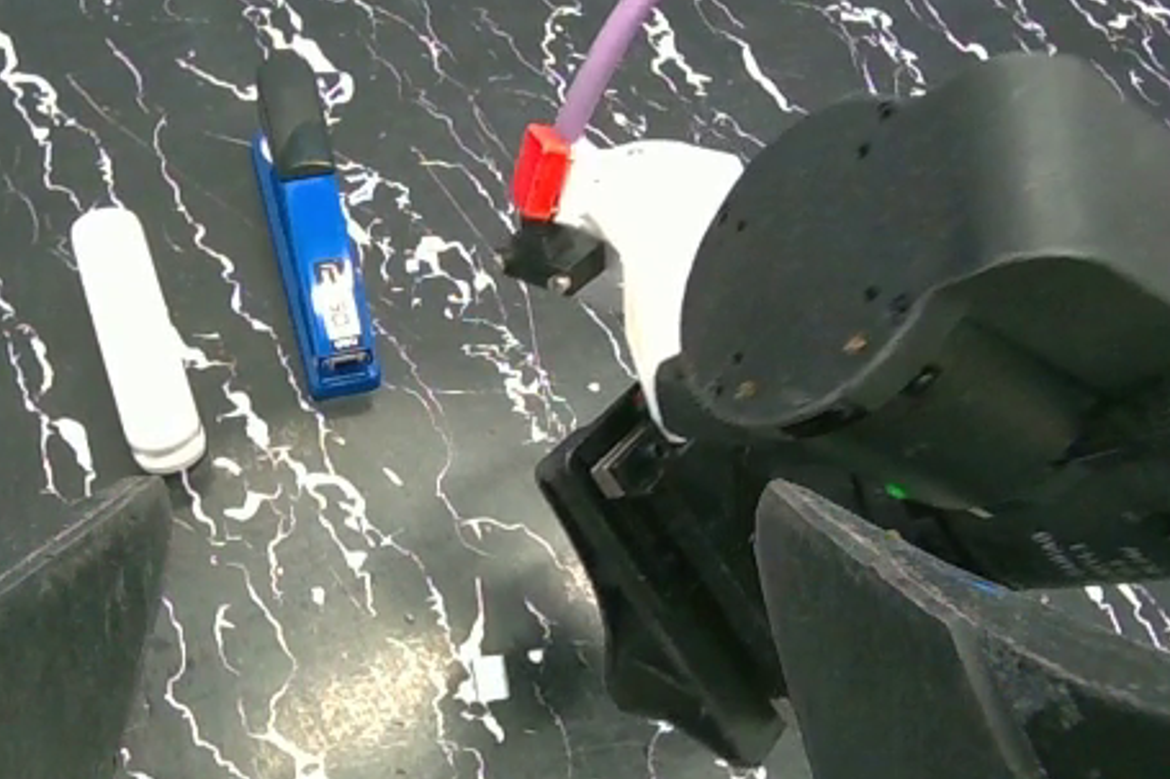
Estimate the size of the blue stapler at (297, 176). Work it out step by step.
Physical span ≈ 16.1 cm
Endpoints: (269, 57), (350, 395)
Span in the image = √((350 − 269)² + (395 − 57)²) = 348 px
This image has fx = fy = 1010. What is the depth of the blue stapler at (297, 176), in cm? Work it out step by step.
Depth = focal length × physical span ÷ span in the image = 1010 × 16.1 ÷ 348 = 46.7 cm
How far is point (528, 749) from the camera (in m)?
0.388
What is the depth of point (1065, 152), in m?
0.134
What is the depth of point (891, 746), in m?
0.104
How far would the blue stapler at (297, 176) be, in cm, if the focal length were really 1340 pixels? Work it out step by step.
Depth = focal length × physical span ÷ span in the image = 1340 × 16.1 ÷ 348 = 62.0 cm
